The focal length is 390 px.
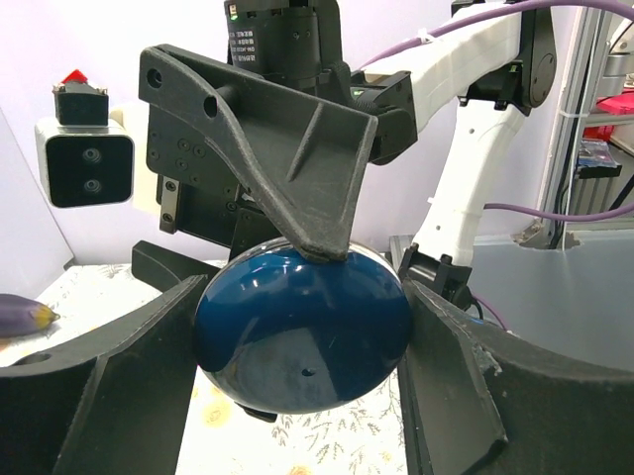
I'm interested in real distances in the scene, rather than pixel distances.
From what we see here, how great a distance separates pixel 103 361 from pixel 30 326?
2.451ft

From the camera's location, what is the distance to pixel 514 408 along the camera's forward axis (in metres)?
0.068

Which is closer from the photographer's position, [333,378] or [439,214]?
[333,378]

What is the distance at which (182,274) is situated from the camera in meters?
0.201

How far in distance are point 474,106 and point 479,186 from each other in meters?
0.093

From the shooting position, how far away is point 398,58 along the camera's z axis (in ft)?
1.082

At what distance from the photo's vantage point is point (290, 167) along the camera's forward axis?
0.430 ft

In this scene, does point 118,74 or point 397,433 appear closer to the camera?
point 397,433

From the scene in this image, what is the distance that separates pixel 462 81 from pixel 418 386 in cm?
32.0

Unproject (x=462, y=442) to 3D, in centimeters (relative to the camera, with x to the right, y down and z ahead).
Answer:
(3.6, 4.8, 9.1)

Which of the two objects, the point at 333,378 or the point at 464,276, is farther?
the point at 464,276

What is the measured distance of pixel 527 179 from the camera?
71.6 cm

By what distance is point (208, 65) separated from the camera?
0.508 feet

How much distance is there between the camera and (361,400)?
1.603 feet

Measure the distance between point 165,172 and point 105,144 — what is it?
0.037 metres

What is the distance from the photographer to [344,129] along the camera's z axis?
0.152 metres

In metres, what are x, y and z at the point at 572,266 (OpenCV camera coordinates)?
(0.460, 0.045, 0.673)

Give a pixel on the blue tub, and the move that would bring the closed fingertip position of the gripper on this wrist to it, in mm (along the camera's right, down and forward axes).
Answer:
[297,336], offset (-2, 9, -42)
